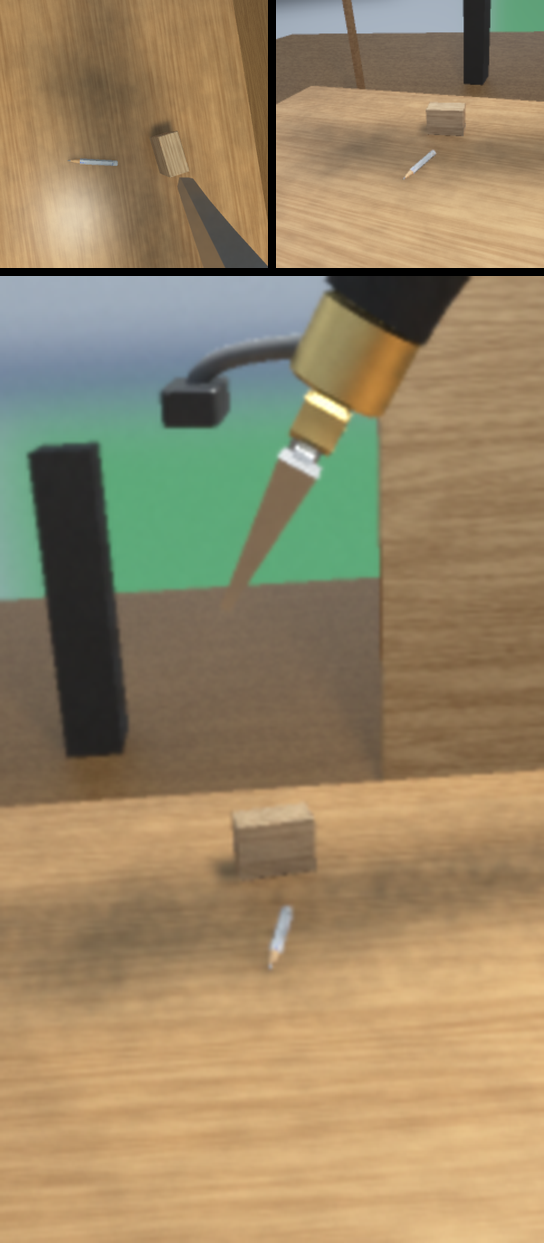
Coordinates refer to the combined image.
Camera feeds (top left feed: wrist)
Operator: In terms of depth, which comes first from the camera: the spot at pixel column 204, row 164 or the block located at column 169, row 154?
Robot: the block located at column 169, row 154
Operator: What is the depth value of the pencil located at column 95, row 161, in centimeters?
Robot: 37.8 cm
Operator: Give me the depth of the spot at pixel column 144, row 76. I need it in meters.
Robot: 0.412 m
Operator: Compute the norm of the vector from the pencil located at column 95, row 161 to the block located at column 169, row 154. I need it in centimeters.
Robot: 12.6 cm
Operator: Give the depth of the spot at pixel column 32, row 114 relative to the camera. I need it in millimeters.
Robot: 368 mm
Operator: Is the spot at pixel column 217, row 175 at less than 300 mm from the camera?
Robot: no
